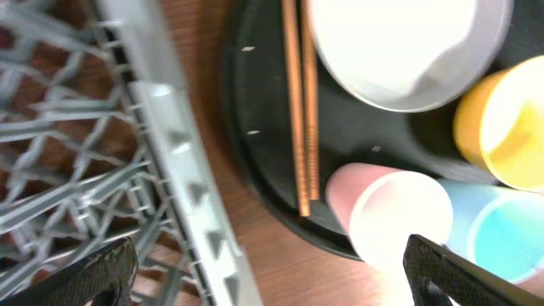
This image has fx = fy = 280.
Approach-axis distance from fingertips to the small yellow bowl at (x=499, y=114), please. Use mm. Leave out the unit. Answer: 210
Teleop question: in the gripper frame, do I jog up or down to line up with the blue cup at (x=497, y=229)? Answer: down
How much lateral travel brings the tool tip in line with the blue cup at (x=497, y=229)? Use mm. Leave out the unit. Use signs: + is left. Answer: -210
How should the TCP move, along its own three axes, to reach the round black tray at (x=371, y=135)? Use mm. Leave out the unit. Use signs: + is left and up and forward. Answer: -98, -33, 184
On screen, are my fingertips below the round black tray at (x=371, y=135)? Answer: yes
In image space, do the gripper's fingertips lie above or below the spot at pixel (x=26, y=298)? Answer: above
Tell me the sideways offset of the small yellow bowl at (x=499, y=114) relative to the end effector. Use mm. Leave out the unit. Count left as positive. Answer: -242
